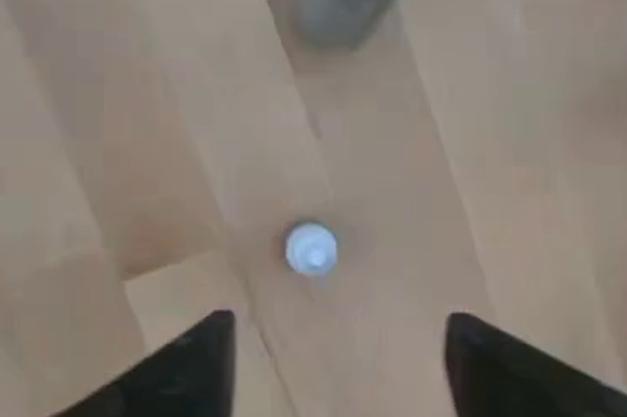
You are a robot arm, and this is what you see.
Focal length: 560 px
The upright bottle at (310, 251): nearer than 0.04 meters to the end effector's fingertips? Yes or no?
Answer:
no
